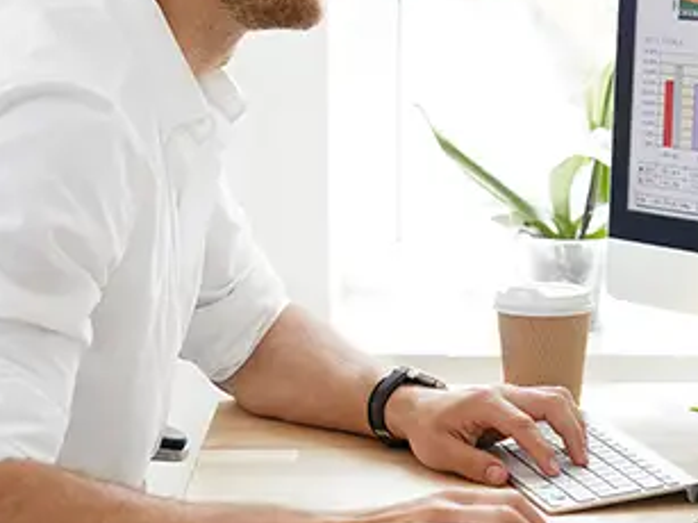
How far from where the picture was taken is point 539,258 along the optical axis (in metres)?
2.24

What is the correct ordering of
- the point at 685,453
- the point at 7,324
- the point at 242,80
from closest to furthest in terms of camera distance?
the point at 7,324 < the point at 685,453 < the point at 242,80

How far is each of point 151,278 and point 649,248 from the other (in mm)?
562

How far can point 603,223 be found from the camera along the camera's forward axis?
2407 mm

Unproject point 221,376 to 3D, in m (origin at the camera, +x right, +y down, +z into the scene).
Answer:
(-0.12, 0.11, 2.08)

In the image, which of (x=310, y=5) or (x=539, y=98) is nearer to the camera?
(x=310, y=5)

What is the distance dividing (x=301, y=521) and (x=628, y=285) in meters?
0.68

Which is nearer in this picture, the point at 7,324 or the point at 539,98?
the point at 7,324

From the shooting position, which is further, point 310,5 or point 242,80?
point 242,80

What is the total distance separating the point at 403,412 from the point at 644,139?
0.38m

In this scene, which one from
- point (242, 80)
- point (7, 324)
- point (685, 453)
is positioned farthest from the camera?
point (242, 80)

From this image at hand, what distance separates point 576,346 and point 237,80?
1.93 feet

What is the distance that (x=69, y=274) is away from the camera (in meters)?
1.56

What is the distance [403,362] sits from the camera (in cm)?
241

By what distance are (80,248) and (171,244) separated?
0.69 ft

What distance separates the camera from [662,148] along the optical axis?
6.66 ft

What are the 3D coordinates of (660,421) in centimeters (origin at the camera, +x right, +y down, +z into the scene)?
(29, 15, 201)

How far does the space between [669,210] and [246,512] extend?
0.69m

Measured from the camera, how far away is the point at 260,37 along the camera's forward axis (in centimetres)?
240

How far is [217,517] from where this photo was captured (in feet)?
4.89

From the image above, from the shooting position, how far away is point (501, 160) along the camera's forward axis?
2.61 metres

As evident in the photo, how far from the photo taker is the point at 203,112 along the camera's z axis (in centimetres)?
179

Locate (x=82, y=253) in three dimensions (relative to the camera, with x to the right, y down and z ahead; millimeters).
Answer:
(-194, -6, 1584)
